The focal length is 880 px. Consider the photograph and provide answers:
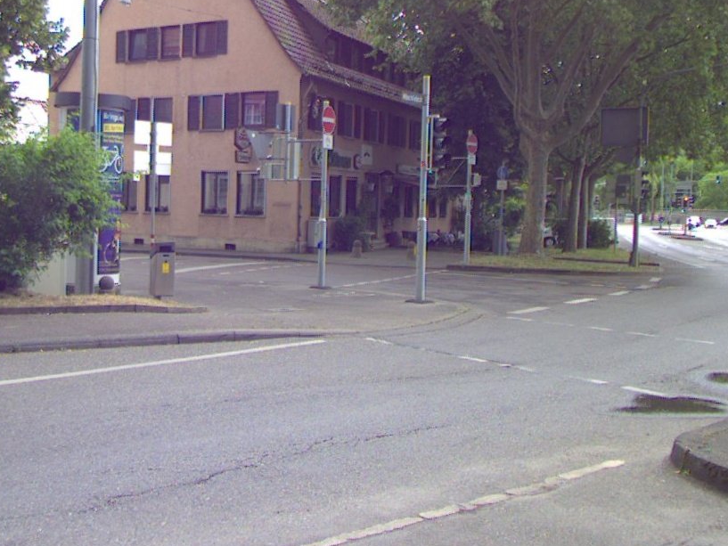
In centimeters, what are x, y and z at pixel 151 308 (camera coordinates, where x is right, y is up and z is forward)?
(-283, -46, 1143)

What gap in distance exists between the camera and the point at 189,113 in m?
33.9

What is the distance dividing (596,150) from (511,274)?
25.4m

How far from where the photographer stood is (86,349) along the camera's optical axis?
29.1ft

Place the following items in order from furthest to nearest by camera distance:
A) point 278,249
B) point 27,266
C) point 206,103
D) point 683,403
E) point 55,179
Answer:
1. point 206,103
2. point 278,249
3. point 27,266
4. point 55,179
5. point 683,403

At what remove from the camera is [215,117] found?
33827mm

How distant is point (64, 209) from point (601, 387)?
7.63 m

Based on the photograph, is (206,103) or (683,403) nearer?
(683,403)

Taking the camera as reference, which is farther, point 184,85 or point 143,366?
point 184,85

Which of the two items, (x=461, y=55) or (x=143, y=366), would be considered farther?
(x=461, y=55)

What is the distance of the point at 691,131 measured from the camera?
177 feet

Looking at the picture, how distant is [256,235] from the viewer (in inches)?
1307

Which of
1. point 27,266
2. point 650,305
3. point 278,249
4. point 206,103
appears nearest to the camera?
point 27,266

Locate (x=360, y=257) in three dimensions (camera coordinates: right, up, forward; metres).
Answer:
(-0.21, 0.49, 28.87)

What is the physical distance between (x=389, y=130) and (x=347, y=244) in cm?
1115

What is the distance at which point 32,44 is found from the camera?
36.2 ft

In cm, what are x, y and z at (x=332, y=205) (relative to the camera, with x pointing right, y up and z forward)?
(-137, 265, 3587)

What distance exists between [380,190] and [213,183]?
932cm

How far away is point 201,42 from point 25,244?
2471 cm

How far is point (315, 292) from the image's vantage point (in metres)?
17.3

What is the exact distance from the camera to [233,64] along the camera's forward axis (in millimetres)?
33212

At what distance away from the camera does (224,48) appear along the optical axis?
3332 cm

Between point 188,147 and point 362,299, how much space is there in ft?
66.0
